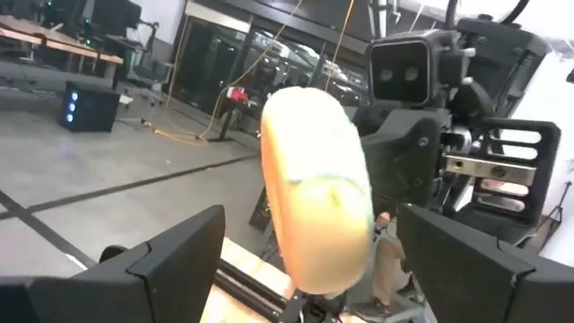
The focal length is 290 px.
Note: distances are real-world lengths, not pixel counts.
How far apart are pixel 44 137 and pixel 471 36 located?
3.74 metres

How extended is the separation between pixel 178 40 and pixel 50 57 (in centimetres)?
207.0

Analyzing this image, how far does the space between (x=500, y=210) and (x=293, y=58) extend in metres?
4.80

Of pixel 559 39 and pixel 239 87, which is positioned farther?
pixel 239 87

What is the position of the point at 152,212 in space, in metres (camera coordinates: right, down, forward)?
(-1.171, 0.406, 2.475)

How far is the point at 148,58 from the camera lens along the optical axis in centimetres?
494.9

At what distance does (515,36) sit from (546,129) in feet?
0.39

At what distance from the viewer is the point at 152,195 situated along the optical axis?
8.944 feet

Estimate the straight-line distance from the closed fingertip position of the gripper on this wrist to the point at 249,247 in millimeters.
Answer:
2566

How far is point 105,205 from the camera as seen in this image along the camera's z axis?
2.31m

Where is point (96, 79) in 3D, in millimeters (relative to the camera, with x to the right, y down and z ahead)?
(-2406, -1066, 3595)

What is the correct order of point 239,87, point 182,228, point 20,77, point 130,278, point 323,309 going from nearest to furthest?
point 130,278
point 182,228
point 323,309
point 20,77
point 239,87

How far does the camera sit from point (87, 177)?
2554 millimetres

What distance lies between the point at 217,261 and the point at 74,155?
3.41 meters

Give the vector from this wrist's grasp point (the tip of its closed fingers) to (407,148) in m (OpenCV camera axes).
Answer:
(0.061, -0.029, 0.063)

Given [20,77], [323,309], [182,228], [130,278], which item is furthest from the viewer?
[20,77]

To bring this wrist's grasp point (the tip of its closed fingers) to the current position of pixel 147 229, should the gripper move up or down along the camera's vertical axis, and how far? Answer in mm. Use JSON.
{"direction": "down", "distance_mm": 479}

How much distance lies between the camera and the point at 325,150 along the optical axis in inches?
3.67

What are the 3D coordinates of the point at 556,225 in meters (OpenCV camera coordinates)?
(3.742, 0.851, 4.020)

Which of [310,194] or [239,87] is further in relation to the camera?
[239,87]

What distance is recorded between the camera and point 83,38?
3572 millimetres

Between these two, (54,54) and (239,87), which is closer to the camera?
(54,54)

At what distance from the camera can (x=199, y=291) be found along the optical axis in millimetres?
83

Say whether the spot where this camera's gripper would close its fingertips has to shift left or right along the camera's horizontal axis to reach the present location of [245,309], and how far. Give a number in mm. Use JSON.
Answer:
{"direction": "left", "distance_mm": 111}

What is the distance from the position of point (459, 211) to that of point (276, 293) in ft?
2.11

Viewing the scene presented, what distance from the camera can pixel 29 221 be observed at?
1847mm

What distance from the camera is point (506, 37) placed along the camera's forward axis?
22.1 centimetres
